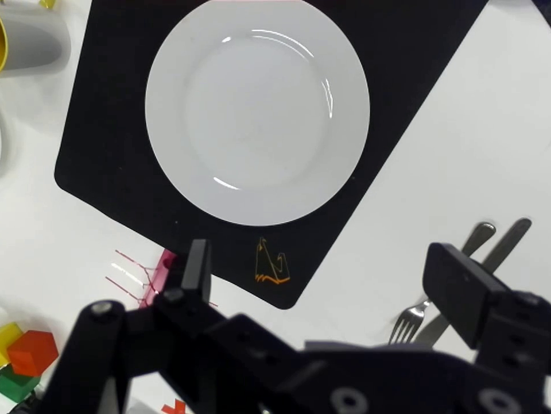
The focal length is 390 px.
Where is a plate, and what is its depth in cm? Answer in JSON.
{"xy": [256, 108], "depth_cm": 42.5}
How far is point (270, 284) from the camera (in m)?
0.508
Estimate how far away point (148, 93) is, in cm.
43.6
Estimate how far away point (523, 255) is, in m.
0.412
